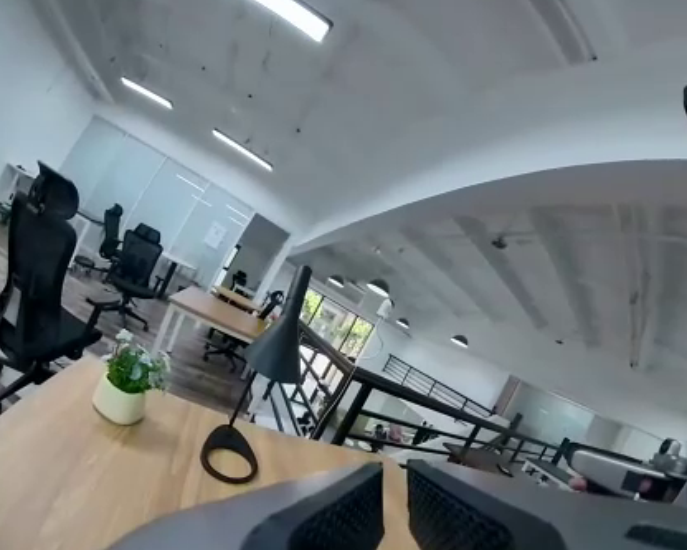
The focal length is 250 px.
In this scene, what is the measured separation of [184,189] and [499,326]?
7.485 m

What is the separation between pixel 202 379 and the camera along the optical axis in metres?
2.311

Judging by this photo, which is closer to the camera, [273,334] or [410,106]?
[273,334]

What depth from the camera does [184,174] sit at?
4752mm

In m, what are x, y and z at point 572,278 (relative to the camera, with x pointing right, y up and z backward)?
(3.189, 0.128, -2.672)

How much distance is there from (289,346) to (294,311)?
0.294ft

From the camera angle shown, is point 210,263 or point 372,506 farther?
point 210,263

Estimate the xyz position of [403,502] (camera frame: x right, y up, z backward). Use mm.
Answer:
(167, -726, -570)

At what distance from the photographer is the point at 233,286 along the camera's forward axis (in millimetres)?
5446

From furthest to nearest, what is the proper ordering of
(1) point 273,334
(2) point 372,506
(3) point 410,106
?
(3) point 410,106, (1) point 273,334, (2) point 372,506

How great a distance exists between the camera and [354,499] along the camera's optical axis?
0.064 m

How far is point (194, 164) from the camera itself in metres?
4.780

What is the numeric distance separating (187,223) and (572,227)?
6217mm

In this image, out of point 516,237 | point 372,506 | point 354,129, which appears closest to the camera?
point 372,506

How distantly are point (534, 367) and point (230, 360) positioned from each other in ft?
20.115

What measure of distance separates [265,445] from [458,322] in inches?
243.94

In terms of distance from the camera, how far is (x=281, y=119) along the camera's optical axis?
13.920 ft

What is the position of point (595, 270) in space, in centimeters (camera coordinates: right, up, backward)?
(314.5, 25.9, -224.8)

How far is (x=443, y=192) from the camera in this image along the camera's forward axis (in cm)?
146.6

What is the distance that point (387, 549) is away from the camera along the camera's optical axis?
35.3cm

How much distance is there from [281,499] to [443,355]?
23.028ft

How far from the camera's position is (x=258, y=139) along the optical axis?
5002mm

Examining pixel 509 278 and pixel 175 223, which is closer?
pixel 509 278
